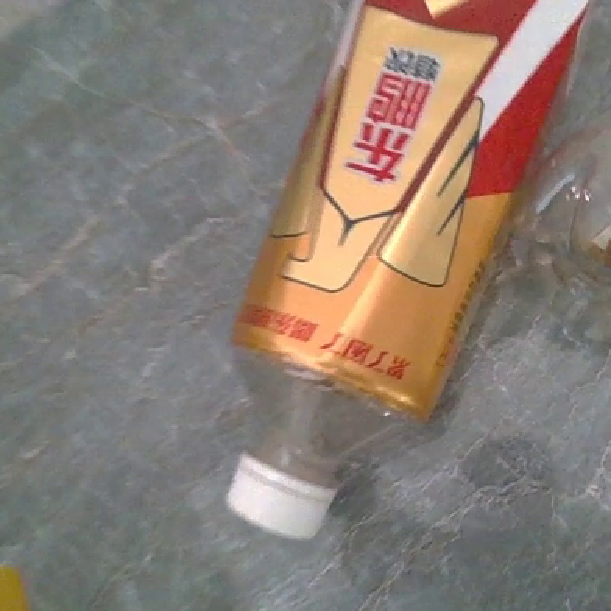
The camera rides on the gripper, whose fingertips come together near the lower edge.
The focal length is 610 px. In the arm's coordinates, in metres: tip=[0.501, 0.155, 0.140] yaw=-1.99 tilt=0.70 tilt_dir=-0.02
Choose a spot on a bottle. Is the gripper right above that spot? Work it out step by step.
Bottle: pixel (384, 240)
Where the gripper would land: (436, 536)
Error right in the picture: about -0.002 m
Error up in the picture: about 0.078 m
Picture right, in the arm's axes = (cos(yaw), sin(yaw)) = (cos(-1.99), sin(-1.99)) = (-0.407, -0.913)
Picture up, in the arm's axes = (-sin(yaw), cos(yaw)) = (0.913, -0.407)
Move = error right * picture right + error up * picture up = -0.002 * (-0.407, -0.913) + 0.078 * (0.913, -0.407) = (0.072, -0.030) m
Goal = tip + move = (0.501, 0.155) + (0.072, -0.030) = (0.573, 0.125) m
Distance to move = sqrt(0.072^2 + (-0.030)^2) = 0.078 m
Lined up (within 0.02 m)? 0.078 >= 0.02, so no
